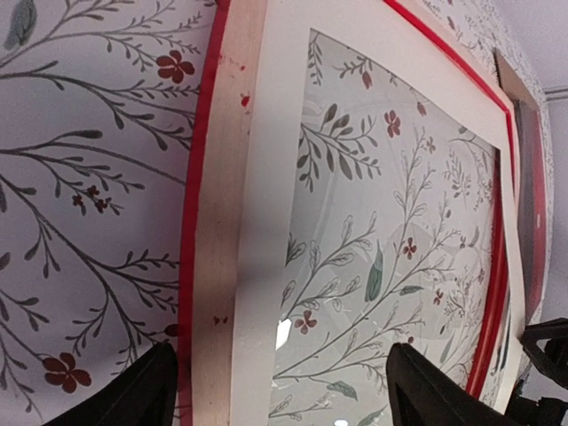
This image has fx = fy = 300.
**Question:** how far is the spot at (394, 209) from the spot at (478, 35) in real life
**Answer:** 29cm.

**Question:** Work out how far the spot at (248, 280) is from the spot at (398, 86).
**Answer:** 15cm.

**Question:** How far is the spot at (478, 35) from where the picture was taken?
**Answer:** 27cm.

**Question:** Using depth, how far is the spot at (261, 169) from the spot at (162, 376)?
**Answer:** 9cm.

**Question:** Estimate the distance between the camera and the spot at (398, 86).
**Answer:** 18cm.

